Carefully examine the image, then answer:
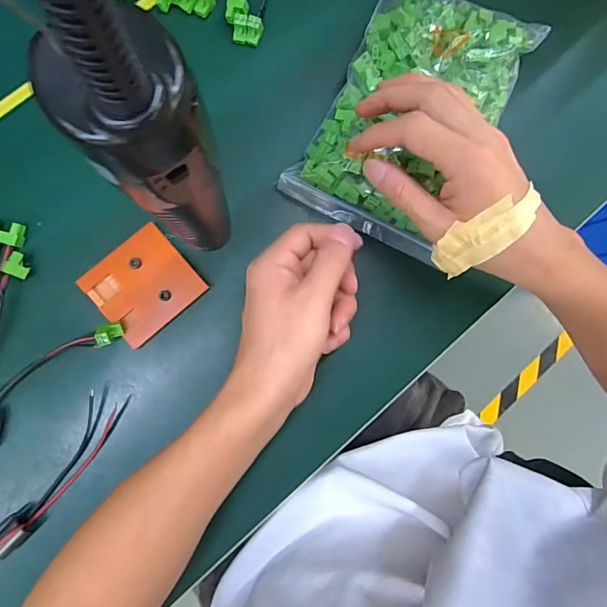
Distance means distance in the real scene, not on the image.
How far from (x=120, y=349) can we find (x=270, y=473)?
0.16 meters

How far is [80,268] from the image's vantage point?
0.36 m

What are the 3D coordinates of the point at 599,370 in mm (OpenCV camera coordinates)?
(231, 51, 331)

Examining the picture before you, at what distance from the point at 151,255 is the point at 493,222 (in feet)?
0.83

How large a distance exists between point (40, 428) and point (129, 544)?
138mm

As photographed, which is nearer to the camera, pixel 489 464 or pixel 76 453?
pixel 489 464

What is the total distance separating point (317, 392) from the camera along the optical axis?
38.6 cm

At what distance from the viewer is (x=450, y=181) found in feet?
0.83

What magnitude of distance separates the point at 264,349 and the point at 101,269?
163 millimetres

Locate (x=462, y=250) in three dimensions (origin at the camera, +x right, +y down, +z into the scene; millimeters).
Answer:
(102, -35, 270)

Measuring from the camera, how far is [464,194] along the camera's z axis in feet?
0.82

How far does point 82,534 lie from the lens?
279 mm

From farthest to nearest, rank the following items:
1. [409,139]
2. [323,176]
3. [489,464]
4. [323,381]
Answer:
[323,381] > [323,176] > [489,464] > [409,139]

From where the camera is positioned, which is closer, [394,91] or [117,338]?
[394,91]

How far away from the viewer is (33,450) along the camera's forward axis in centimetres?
34.6

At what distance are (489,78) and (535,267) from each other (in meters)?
0.18

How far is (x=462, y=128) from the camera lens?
0.26 meters

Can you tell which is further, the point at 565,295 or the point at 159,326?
the point at 159,326

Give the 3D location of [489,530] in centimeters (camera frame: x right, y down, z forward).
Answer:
(10.7, 12.9, 24.9)

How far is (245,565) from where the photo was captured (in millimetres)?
411

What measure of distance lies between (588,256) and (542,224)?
0.05m

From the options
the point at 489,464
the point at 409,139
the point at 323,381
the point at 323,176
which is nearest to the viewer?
the point at 409,139

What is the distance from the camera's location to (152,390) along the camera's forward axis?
35.1 centimetres
